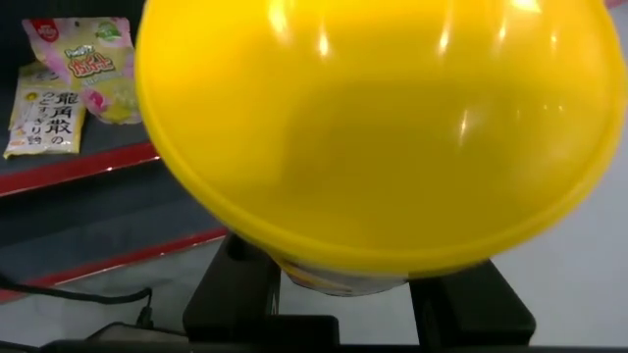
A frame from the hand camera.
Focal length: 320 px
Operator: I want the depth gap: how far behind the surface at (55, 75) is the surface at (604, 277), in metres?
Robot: 0.327
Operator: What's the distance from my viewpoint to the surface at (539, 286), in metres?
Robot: 1.030
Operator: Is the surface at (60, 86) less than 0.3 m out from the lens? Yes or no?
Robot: No
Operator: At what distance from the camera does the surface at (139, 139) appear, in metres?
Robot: 0.663
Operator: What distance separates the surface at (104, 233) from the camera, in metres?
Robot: 0.968
